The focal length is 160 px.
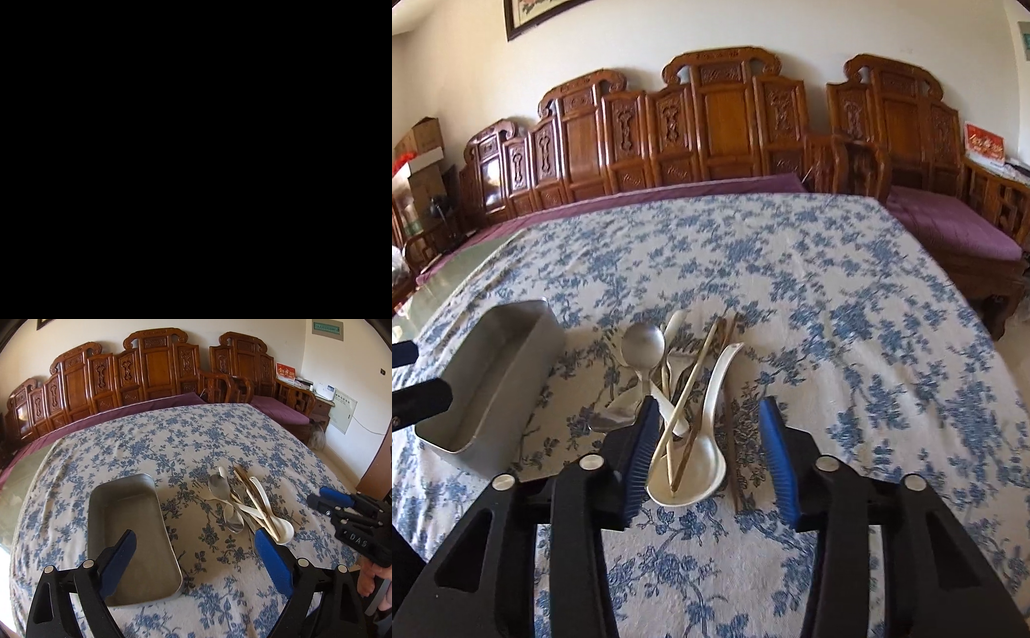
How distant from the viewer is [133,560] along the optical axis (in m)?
0.212

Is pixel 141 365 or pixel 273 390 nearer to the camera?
pixel 141 365

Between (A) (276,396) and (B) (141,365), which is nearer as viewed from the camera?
(B) (141,365)

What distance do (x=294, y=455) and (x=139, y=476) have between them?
43.7cm

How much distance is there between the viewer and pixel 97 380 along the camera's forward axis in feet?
2.997

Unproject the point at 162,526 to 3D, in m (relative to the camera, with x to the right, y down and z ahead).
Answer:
(-0.057, 0.081, 0.259)

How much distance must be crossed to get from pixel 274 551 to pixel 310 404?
1446 mm

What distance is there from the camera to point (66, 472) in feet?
1.195

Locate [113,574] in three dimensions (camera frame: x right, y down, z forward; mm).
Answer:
(-48, 54, 71)

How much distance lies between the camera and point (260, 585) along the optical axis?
0.606 feet

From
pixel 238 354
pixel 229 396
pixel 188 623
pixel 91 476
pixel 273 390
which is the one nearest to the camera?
pixel 188 623

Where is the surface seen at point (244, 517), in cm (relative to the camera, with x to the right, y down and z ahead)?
(8.9, 7.1, 27.2)

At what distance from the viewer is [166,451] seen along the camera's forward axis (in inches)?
16.26

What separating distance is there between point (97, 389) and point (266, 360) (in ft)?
5.164

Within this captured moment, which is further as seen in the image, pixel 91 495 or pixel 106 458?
pixel 106 458

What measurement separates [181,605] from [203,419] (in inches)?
22.10

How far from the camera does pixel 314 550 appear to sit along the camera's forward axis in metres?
0.213

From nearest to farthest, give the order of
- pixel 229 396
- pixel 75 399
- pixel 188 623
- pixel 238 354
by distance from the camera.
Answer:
pixel 188 623 → pixel 229 396 → pixel 75 399 → pixel 238 354

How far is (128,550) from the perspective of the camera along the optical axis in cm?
9.6

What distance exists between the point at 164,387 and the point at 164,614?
1.357 m

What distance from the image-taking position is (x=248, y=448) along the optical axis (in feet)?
1.425

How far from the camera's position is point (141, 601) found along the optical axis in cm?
16.7

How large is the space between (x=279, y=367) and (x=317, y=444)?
94.7cm
